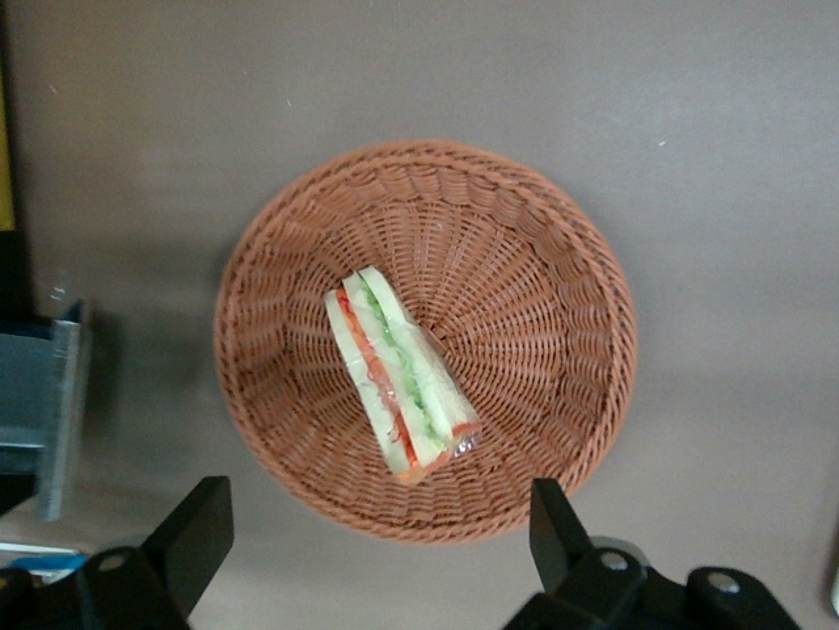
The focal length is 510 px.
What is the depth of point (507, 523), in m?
0.375
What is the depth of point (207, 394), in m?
0.436
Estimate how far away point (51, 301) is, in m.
0.426
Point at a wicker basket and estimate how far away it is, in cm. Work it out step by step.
Location: (551, 263)
Edge pixels: (215, 342), (636, 342)
Span in the image = 636 - 215 = 421 px
Actual span ~ 29.1 cm
Depth = focal length * actual span / span in the image = 510 * 29.1 / 421 = 35.3 cm
